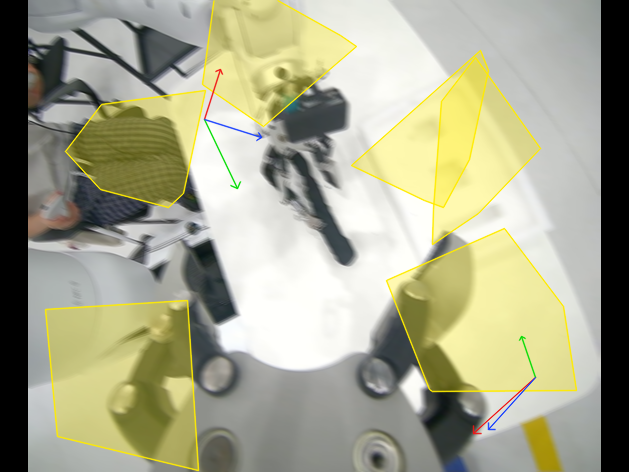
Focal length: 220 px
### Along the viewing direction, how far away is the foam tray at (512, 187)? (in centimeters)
32.9

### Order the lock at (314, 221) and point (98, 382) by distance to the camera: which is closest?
lock at (314, 221)

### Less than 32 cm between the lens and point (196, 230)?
no

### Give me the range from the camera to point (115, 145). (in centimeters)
68.7

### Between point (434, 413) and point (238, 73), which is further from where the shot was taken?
point (238, 73)

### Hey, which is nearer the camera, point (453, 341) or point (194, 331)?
point (194, 331)

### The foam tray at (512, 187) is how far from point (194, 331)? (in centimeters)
47.1

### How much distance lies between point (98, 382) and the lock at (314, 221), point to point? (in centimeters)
217.6

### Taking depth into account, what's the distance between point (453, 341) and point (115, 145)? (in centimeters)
107.4

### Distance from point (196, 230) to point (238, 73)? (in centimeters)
52.8

